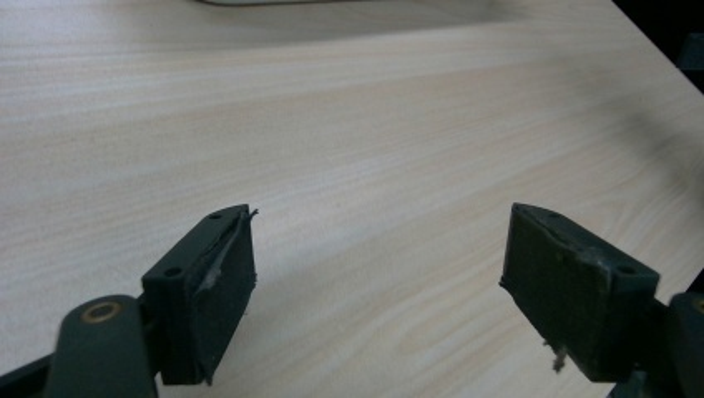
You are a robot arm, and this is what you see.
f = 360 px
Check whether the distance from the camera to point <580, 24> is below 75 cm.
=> yes
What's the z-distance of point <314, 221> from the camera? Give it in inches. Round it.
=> 6
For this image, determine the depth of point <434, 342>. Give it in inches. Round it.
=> 6
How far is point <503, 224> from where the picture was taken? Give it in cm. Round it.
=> 19
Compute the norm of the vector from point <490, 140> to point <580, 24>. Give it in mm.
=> 281
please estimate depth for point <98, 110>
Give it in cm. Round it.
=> 13
